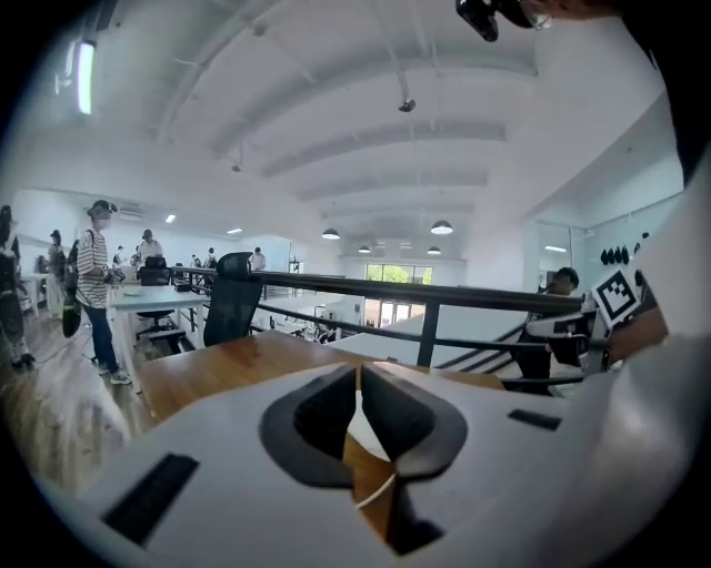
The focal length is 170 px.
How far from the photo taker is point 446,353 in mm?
1932

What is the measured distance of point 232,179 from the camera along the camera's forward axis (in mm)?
3055

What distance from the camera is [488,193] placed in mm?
3394

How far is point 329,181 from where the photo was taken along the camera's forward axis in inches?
160.04

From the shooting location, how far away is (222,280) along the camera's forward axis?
917 mm

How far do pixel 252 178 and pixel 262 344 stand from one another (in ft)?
15.22

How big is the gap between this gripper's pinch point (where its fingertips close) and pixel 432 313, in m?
0.63

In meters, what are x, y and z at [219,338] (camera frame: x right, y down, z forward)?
(-0.809, 0.338, 0.805)

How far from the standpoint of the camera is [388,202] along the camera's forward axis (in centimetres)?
469.6

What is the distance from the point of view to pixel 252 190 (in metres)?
3.60

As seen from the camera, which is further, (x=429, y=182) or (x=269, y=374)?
(x=429, y=182)

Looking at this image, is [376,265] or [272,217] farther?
[376,265]

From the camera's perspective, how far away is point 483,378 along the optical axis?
1.388 ft

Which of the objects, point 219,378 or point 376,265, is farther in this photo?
point 376,265

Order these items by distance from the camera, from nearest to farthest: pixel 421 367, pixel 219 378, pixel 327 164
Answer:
pixel 219 378 < pixel 421 367 < pixel 327 164

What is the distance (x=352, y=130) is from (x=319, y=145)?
2.677 feet

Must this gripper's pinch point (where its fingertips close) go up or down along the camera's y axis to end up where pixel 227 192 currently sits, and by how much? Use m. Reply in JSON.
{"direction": "up", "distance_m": 2.156}

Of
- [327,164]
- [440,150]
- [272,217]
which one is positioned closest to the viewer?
[440,150]

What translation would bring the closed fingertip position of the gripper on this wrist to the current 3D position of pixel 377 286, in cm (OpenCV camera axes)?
(8.1, -3.4, 58.4)

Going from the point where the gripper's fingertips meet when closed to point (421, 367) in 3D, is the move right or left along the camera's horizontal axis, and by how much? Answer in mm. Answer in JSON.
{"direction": "right", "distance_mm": 221}

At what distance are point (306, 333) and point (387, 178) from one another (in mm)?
5237

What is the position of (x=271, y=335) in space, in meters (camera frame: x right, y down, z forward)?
(-0.382, 0.244, 0.696)

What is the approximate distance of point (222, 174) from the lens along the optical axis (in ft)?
9.24

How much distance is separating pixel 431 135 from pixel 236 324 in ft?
12.05

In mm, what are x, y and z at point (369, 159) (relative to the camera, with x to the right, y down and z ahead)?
(288, -2645, 3119)

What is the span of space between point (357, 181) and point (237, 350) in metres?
4.59

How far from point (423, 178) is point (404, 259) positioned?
9.450 ft
